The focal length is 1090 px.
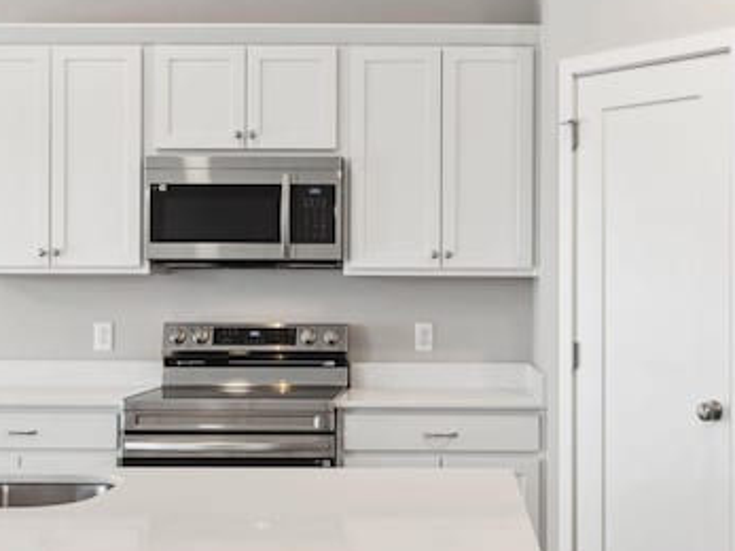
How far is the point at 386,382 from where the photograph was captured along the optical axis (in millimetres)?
4494

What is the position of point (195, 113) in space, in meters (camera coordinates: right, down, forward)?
(-0.65, -0.62, 4.24)

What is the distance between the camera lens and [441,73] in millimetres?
4163

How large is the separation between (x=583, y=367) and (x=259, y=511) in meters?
1.88

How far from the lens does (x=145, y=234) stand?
4.25 metres

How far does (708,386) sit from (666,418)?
0.63ft

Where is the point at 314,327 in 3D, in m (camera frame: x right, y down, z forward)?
(-0.21, 0.21, 4.46)

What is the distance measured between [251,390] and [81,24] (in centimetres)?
159

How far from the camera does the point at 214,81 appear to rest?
13.9 ft

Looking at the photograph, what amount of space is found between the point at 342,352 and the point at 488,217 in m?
0.84

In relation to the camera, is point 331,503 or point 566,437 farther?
point 566,437

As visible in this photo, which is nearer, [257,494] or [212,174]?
[257,494]

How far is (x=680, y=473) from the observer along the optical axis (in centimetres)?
334

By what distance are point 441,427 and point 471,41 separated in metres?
1.46

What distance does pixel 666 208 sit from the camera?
3406mm

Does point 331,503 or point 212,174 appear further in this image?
point 212,174

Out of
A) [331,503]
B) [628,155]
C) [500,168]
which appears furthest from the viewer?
[500,168]

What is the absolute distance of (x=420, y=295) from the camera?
452cm

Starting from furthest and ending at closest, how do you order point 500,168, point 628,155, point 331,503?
point 500,168 > point 628,155 > point 331,503

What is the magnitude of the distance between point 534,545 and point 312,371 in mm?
2763

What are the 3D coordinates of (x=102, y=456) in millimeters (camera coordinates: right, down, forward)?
(-949, 653, 4002)

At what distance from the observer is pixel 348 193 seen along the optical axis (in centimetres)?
420

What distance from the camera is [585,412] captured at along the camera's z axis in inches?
142
